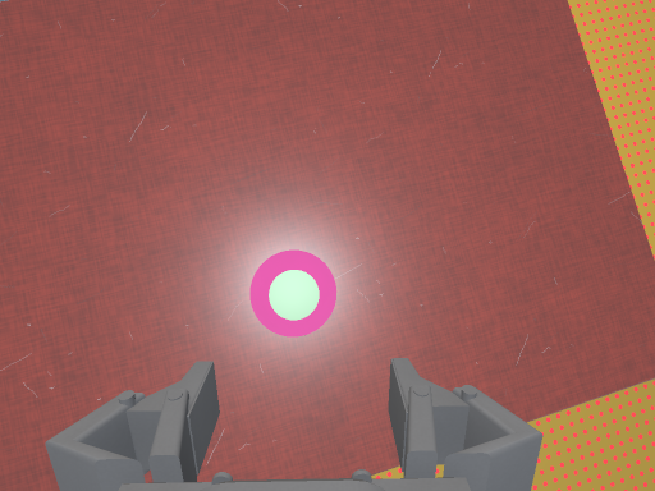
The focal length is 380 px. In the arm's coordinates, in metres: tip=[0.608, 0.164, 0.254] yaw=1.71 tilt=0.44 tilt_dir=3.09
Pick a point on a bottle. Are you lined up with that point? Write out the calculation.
Bottle: at (293, 293)
Going straight down, the gripper lands at: (296, 324)
Error right in the picture ~ -0.002 m
Error up in the picture ~ 0.033 m
Picture right, in the arm's axes = (cos(yaw), sin(yaw)) = (cos(1.71), sin(1.71)) = (-0.139, 0.990)
Picture up, in the arm's axes = (-sin(yaw), cos(yaw)) = (-0.990, -0.139)
Move = error right * picture right + error up * picture up = -0.002 * (-0.139, 0.990) + 0.033 * (-0.990, -0.139) = (-0.032, -0.007) m
Goal = tip + move = (0.608, 0.164) + (-0.032, -0.007) = (0.576, 0.157) m
Distance to move = sqrt((-0.032)**2 + (-0.007)**2) = 0.033 m
Lined up (within 0.02 m)? 0.033 >= 0.02, so no
